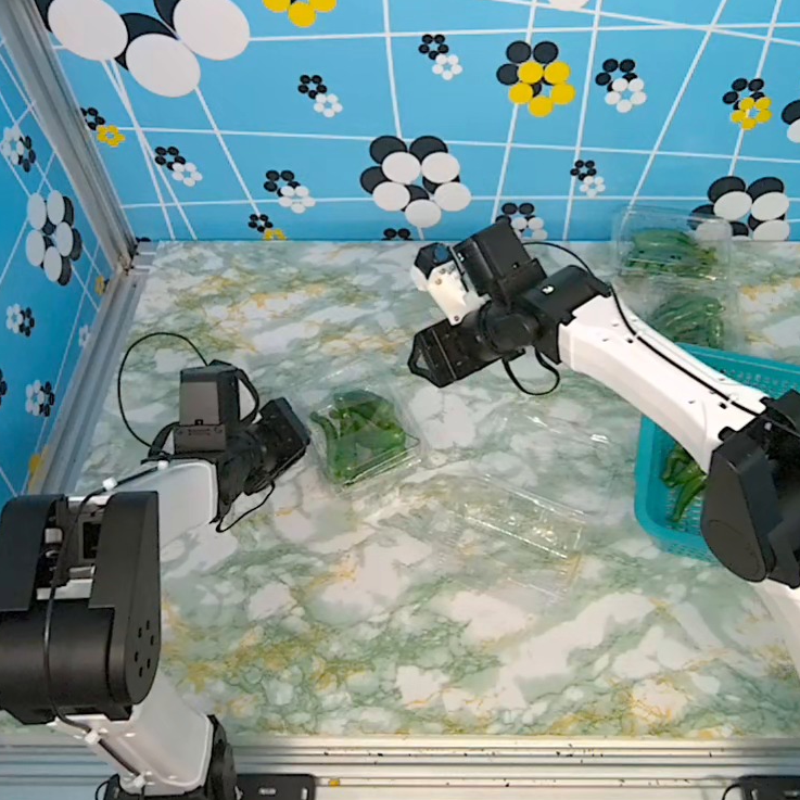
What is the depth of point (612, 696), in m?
0.824
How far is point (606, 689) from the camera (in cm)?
82.9
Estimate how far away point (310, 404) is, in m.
1.049
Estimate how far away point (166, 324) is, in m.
1.137
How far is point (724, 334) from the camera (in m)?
1.079
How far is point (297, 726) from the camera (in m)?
0.806
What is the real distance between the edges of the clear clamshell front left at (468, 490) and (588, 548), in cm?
15.8
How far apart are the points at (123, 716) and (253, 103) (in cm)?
79.6
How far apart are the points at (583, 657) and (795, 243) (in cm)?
73.4
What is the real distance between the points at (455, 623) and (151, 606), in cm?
43.9
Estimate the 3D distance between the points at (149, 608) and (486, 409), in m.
0.594
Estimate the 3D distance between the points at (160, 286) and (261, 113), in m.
0.304
